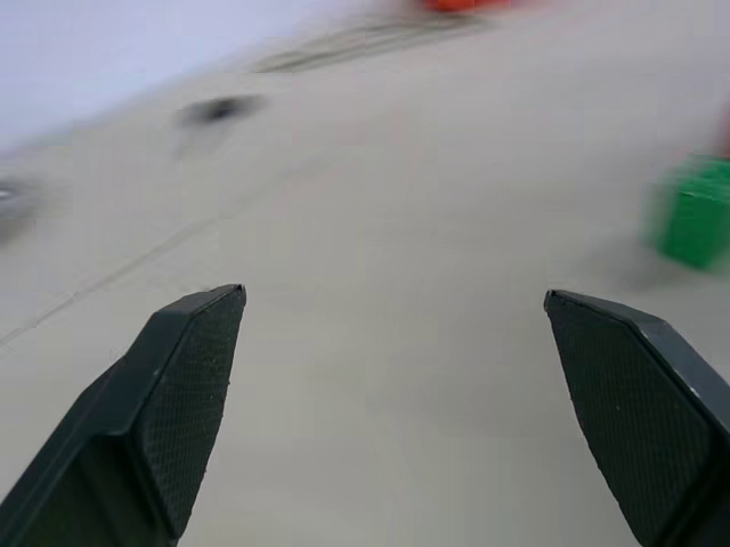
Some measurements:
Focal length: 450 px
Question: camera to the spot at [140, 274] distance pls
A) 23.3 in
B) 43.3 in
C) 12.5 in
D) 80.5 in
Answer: C

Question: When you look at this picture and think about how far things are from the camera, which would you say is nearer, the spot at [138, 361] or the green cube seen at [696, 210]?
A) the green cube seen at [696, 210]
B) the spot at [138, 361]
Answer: B

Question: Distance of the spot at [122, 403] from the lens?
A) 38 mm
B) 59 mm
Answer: B

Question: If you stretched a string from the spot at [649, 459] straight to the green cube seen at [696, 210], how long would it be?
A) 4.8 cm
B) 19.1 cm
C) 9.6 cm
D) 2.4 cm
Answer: B

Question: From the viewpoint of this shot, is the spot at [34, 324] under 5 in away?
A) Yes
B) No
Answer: B

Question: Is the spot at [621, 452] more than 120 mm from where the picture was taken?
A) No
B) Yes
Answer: A

